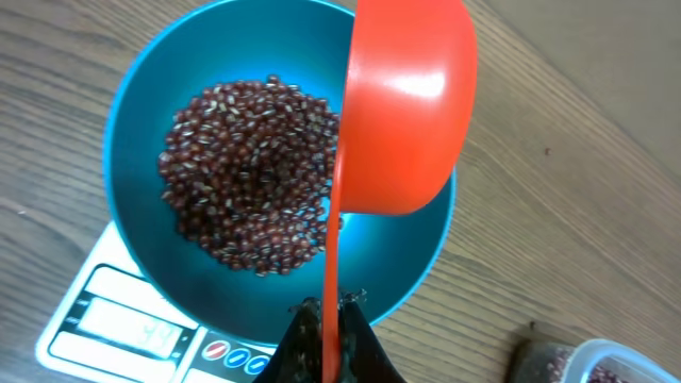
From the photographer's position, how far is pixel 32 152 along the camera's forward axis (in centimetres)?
20.7

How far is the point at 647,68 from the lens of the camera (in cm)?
45.9

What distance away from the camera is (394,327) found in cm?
28.2

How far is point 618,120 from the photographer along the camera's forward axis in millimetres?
423

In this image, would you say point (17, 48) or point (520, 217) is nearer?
point (17, 48)

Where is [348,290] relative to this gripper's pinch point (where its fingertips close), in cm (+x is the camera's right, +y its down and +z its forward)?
(0.6, 2.3, 10.3)

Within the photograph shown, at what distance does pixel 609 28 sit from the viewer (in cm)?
43.6

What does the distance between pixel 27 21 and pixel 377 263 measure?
0.862ft

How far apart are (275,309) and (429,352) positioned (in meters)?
0.17

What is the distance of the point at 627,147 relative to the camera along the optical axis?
42.4 cm

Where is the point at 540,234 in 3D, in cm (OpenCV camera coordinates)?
(20.9, 4.6, 35.4)

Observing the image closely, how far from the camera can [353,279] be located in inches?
8.07

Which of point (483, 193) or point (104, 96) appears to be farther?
point (483, 193)

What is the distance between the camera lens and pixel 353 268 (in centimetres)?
21.3

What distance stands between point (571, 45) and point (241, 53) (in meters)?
0.41

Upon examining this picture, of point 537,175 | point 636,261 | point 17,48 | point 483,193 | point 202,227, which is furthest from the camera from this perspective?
point 636,261

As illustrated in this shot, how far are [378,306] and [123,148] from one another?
0.452ft

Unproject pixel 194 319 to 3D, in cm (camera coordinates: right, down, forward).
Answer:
(-5.7, 5.2, 13.7)

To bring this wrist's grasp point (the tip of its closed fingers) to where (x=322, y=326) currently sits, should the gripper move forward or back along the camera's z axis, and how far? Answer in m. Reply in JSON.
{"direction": "back", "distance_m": 0.022}

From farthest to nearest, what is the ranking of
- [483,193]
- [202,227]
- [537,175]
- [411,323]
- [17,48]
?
1. [537,175]
2. [483,193]
3. [411,323]
4. [17,48]
5. [202,227]

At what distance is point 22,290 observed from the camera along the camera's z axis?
0.649 ft

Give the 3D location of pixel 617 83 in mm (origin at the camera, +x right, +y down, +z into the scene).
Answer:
(353, -134, 431)

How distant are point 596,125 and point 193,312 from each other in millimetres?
471

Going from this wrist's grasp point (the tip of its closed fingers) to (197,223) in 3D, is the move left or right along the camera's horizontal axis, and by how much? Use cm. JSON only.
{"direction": "left", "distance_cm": 7.5}

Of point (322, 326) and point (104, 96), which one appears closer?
point (322, 326)

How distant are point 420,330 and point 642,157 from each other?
381mm

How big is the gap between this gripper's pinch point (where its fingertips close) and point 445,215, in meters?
0.11
